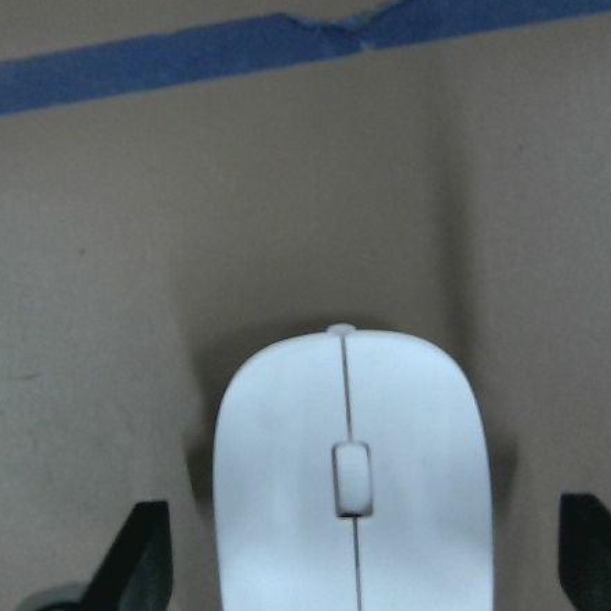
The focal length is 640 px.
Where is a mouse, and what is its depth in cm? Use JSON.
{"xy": [352, 479], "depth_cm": 12.8}
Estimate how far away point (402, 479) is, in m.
0.129
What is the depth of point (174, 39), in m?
0.124
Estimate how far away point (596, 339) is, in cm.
14.3
